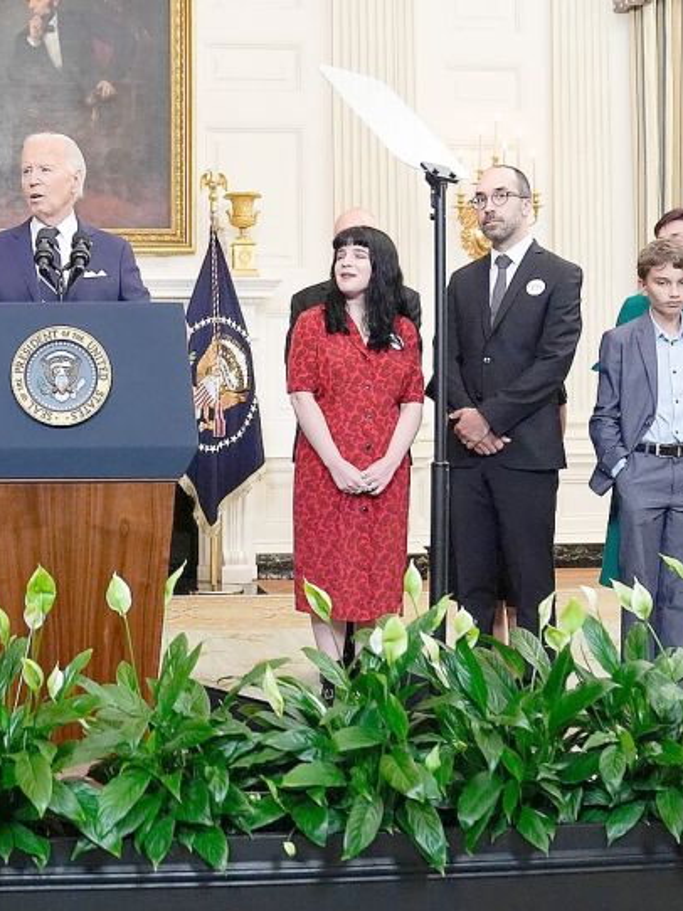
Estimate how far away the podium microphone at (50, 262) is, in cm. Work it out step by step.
Edge pixels: (47, 226), (56, 298)
Physical size across the line of sight ≈ 14.6 cm
Apparent size = √((56 - 47)² + (298 - 226)²) = 73 px
Focal length ≈ 1410 px
Depth = focal length × physical size / apparent size = 1410 × 14.6 / 73 = 282.0 cm
